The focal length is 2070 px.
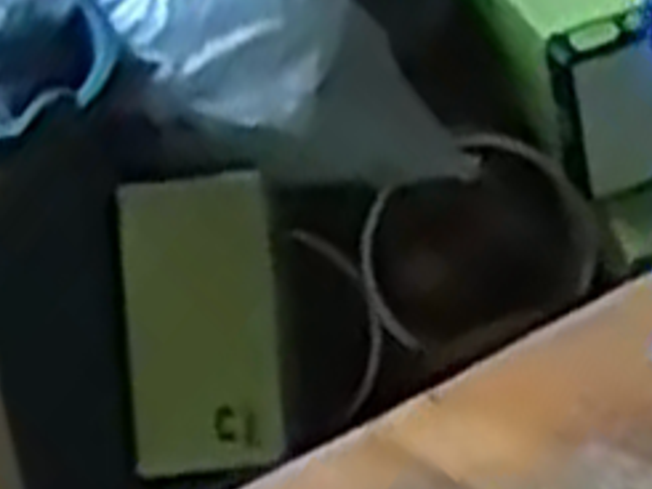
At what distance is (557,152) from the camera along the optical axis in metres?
1.500

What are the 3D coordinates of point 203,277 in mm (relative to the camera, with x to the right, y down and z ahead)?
(-82, 22, 1394)

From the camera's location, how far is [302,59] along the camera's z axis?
1395mm

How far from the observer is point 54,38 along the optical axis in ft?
4.749

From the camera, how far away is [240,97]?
1.404m

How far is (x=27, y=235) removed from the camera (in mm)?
1360

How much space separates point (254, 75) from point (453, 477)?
831mm

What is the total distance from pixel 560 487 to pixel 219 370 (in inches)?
32.40

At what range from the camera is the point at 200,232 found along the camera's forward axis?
1.385 meters

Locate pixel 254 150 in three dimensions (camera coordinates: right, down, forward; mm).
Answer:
(-49, -64, 1415)

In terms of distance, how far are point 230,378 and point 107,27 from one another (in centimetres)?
27.1

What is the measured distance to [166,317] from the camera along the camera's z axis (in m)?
1.398

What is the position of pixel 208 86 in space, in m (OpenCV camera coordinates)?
(-0.080, -0.108, 1.415)

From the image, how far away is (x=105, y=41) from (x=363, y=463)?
35.90 inches

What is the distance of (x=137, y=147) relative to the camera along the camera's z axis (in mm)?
1391

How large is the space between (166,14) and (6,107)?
0.414ft

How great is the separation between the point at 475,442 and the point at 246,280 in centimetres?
79.2

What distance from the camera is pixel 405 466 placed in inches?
23.51
